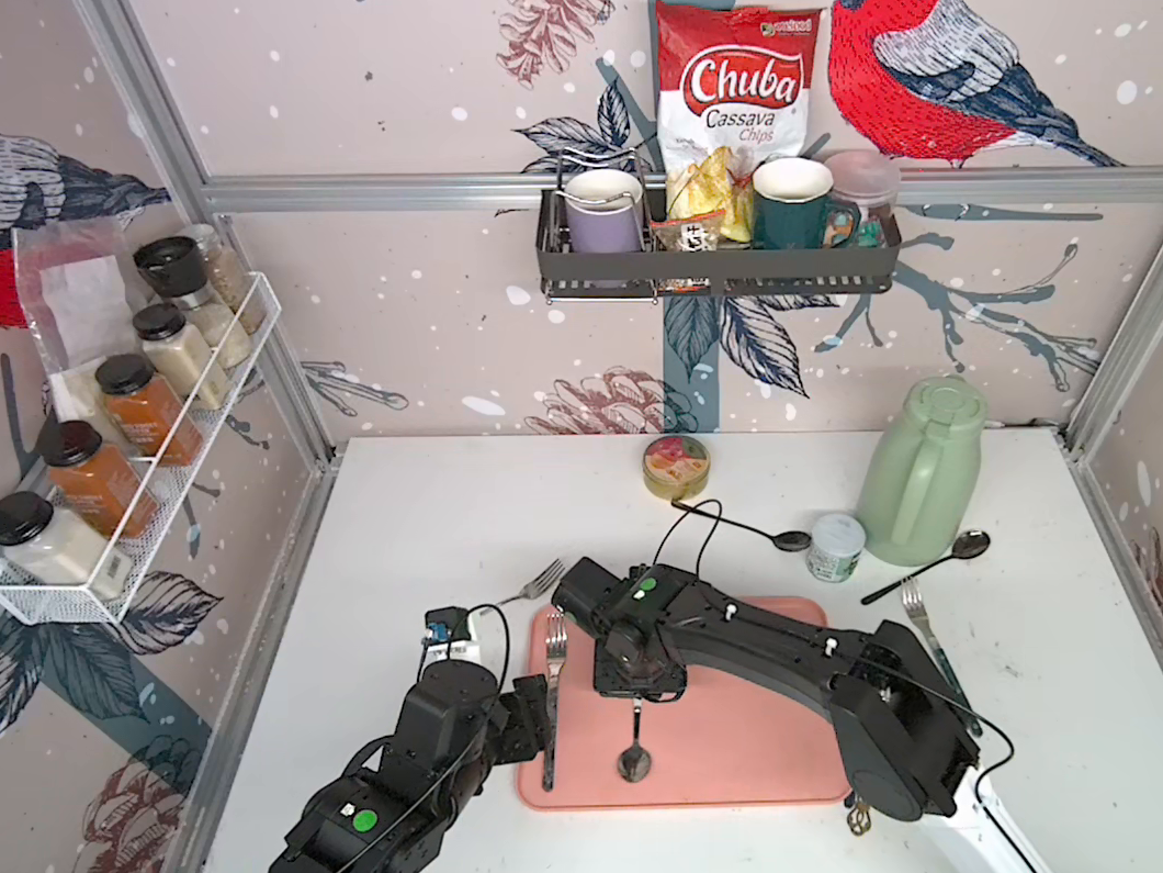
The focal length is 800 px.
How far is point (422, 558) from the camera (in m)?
1.112
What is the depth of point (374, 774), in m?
0.591
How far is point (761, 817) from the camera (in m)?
0.873
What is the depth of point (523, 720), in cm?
69.1
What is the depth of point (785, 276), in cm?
90.4
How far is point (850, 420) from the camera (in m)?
1.261
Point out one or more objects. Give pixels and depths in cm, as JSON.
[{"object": "white powder spice jar", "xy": [44, 546], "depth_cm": 61.2}, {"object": "round gold tin", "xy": [675, 469], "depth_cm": 115.8}, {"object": "clear plastic bag", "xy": [82, 323], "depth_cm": 72.0}, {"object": "beige spice jar", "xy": [179, 357], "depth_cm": 77.4}, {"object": "white wire spice rack", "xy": [78, 568], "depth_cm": 63.4}]
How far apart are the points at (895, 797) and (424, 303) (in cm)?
86.8
